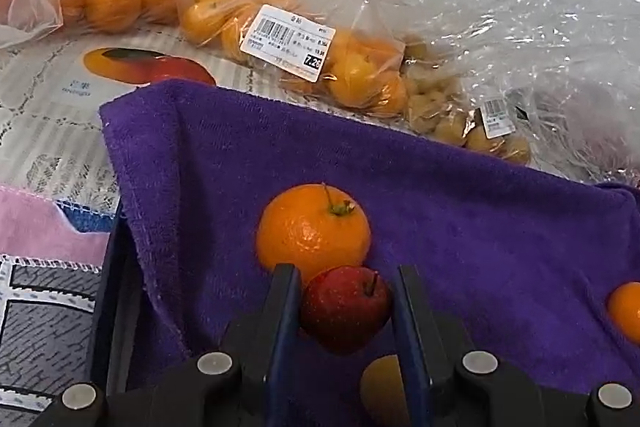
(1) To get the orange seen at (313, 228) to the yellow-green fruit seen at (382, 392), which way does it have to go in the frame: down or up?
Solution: Down.
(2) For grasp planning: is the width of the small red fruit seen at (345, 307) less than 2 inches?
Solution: Yes.
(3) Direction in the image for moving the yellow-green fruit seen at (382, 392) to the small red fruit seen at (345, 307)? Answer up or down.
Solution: Up.
